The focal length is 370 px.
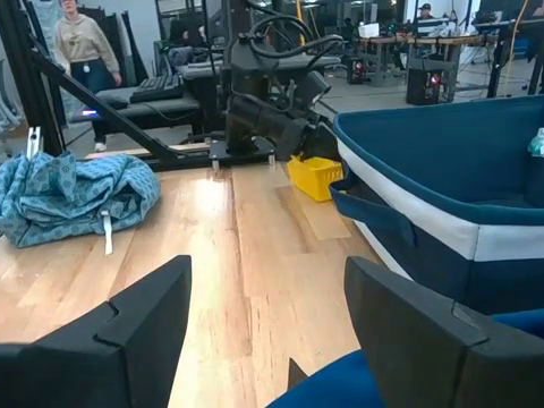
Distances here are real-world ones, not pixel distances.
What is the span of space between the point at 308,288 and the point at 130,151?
1.822 ft

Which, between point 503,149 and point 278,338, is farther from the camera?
point 503,149

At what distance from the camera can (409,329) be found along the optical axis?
0.073 metres

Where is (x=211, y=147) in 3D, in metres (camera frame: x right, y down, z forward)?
(-0.123, -0.113, 0.731)

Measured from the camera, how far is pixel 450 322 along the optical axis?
67 millimetres

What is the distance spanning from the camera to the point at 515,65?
3662 mm

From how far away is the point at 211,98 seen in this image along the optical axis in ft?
3.292

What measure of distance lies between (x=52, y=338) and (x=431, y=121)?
489mm

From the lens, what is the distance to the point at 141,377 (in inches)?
2.61

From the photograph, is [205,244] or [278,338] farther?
[205,244]

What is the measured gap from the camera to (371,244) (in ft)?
1.348

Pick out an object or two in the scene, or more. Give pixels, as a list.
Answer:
- person (83, 41)

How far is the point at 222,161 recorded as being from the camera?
69.0 cm

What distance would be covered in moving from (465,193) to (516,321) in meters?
0.404

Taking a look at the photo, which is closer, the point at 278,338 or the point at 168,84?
the point at 278,338

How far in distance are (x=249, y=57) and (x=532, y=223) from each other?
436mm

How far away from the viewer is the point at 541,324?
0.135 metres

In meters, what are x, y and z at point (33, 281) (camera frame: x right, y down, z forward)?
(-0.265, 0.086, 0.383)
